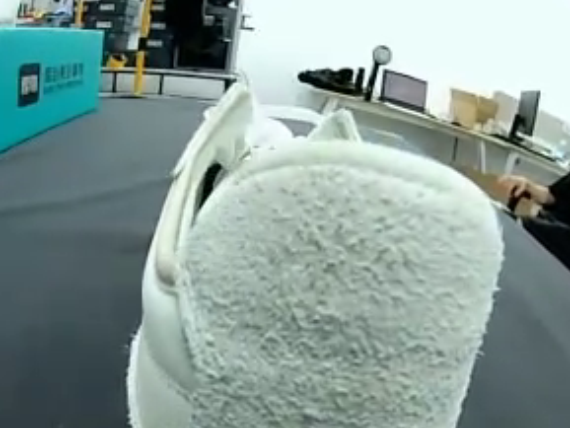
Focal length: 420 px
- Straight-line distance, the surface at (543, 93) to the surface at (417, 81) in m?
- 1.32 metres
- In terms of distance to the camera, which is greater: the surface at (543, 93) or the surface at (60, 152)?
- the surface at (543, 93)
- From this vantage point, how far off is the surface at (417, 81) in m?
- 2.95 metres
